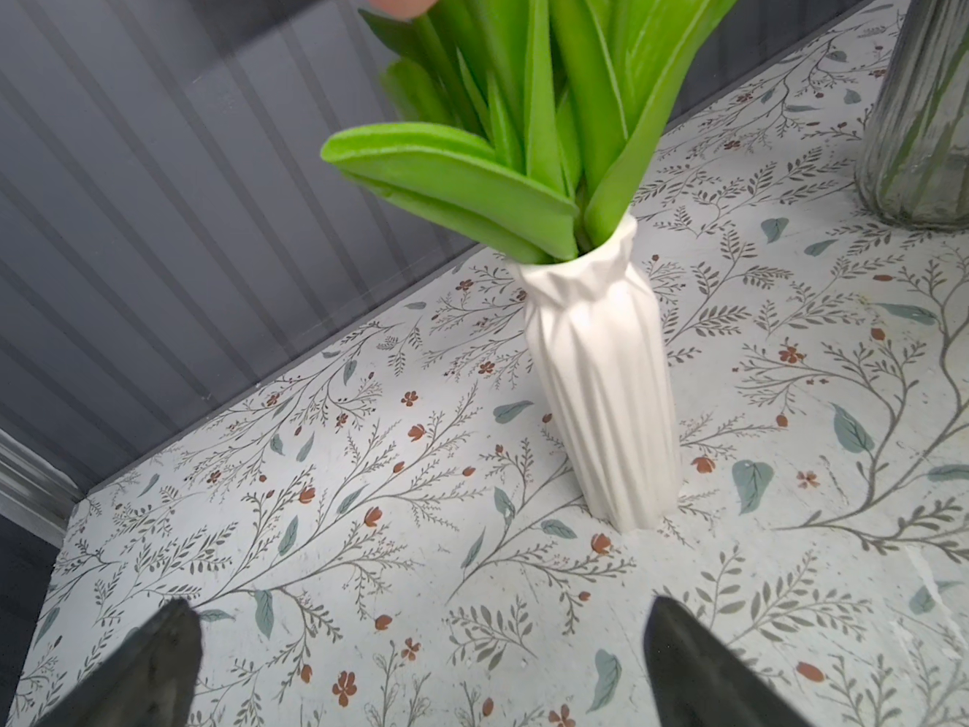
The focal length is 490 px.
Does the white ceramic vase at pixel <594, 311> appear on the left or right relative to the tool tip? right
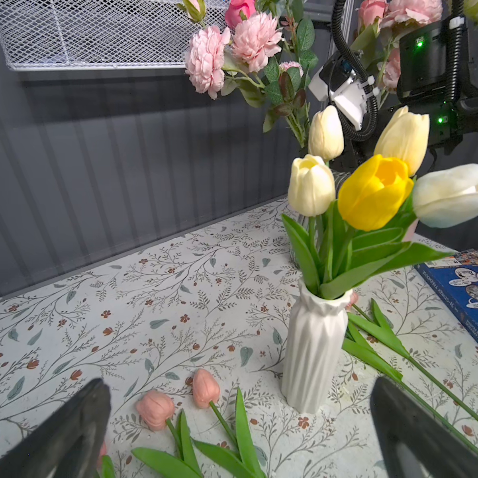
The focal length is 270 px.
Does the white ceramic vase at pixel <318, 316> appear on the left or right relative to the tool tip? right
